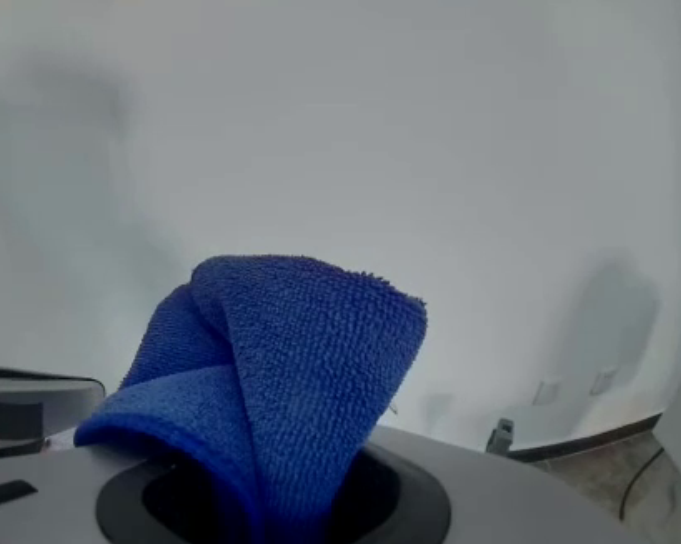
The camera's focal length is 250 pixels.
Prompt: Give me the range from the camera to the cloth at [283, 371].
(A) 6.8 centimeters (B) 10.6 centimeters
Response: A

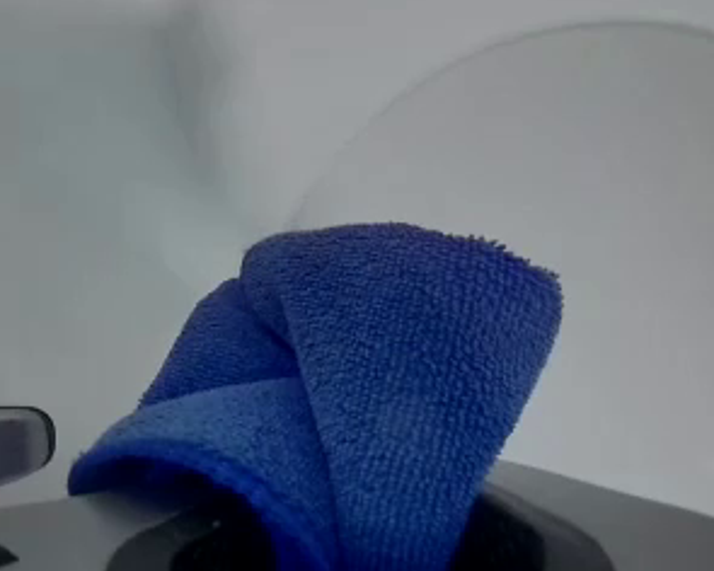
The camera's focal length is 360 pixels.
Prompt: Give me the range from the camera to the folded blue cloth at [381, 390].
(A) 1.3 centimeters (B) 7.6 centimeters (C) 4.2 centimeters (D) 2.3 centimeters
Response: B

